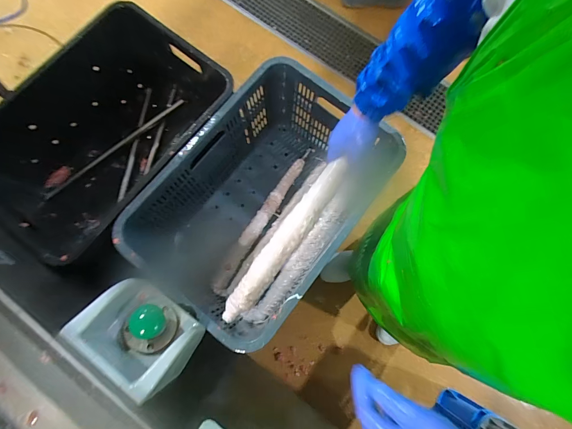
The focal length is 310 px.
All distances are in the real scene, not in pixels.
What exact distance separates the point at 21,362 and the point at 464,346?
0.542 meters

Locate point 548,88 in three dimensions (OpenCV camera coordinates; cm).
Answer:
(15.1, -7.2, 17.7)

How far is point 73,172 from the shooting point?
33.82 inches

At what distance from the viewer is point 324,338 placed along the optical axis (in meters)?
1.246

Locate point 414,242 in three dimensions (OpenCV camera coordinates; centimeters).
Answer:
(15.4, 3.3, 37.0)

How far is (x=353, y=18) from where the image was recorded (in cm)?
165.6

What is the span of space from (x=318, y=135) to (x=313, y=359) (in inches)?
34.72

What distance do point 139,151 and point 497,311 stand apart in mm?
874

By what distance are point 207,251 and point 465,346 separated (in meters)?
0.641

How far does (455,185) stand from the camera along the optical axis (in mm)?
262

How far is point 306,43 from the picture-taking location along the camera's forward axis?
1.603 metres

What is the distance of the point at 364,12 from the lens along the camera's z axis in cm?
163.3

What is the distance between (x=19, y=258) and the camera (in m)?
0.522

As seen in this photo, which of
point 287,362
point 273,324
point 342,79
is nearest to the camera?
point 273,324

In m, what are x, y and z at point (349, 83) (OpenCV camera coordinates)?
(0.312, -0.641, 1.505)

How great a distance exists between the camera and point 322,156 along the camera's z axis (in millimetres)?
883

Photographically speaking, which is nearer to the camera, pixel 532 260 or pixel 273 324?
pixel 532 260

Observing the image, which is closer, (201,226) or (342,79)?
(201,226)

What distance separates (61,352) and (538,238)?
0.523 meters

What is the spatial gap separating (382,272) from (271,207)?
0.368 metres

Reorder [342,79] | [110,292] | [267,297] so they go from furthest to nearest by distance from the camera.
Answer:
[342,79] → [267,297] → [110,292]

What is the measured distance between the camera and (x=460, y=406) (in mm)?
1081

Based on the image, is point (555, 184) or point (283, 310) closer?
point (555, 184)
